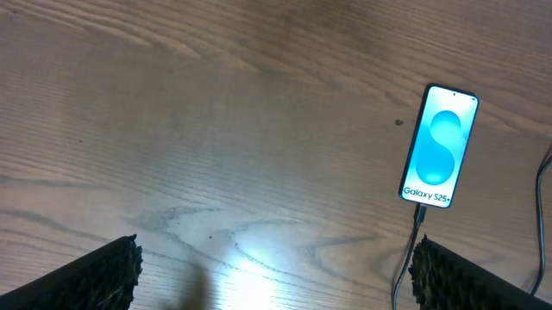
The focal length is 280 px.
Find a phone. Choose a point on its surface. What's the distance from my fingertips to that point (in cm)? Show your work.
Where the fingertips would meet: at (275, 254), depth ≈ 9.5 cm
Phone: at (447, 113), depth ≈ 37.3 cm
Forward = object depth − fingertip depth = 37.3 − 9.5 = 27.8 cm
Right of the fingertips ≈ 22.7 cm
Down from the fingertips ≈ -9.0 cm
Total distance = √(forward² + right² + down²) = √(27.8² + 22.7² + (-9.0)²) = 37.0 cm
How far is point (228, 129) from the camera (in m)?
0.36
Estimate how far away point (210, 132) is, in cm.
35.5
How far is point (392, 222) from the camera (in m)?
0.39
